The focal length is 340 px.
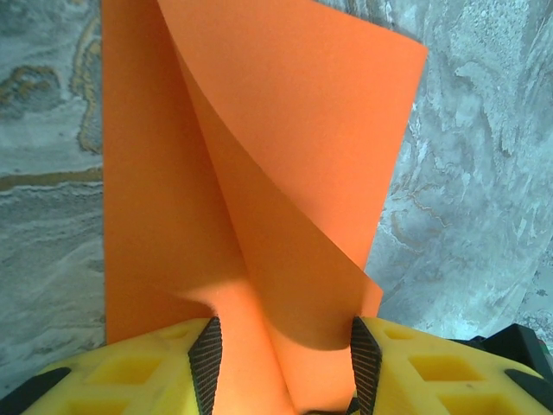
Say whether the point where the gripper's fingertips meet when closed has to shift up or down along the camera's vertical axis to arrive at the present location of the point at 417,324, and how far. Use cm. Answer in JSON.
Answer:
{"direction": "down", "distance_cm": 3.9}

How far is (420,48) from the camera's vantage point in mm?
108

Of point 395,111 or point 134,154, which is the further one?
point 395,111

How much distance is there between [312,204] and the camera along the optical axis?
10.0 cm

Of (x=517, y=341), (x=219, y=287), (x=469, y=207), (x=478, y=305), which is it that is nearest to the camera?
(x=219, y=287)

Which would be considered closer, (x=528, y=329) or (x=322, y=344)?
(x=322, y=344)

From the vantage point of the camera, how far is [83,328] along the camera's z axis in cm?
6.9

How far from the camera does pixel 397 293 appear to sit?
6.82 inches

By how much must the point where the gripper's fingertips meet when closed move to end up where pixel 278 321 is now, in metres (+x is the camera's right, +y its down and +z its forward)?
(-0.002, -0.003, 0.004)

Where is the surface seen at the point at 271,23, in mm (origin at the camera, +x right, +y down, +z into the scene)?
(-2, -39, 71)

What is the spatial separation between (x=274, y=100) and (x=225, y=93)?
0.013 meters

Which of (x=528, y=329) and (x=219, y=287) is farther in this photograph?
(x=528, y=329)

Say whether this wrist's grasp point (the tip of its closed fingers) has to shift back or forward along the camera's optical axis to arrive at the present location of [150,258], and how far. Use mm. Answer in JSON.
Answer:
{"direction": "back", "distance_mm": 20}

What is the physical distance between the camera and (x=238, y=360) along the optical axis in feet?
0.337

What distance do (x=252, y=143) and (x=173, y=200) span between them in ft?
0.073

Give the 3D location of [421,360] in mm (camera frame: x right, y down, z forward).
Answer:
(29, 31, 69)

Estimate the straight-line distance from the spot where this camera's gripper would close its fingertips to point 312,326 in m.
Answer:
0.009

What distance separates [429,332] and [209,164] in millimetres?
229

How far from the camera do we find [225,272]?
8.7 centimetres

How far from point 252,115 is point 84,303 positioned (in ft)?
0.172

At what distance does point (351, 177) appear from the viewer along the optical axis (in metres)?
0.108

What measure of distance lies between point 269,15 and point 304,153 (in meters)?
0.034

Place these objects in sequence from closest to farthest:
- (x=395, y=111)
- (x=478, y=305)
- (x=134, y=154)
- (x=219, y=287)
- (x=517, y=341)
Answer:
(x=134, y=154)
(x=219, y=287)
(x=395, y=111)
(x=517, y=341)
(x=478, y=305)

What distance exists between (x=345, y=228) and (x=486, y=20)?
0.103 metres

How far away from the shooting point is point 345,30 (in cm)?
8.4

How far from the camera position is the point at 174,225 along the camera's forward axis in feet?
0.240

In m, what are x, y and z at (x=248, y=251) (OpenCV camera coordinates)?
(-0.008, 0.011, 0.084)
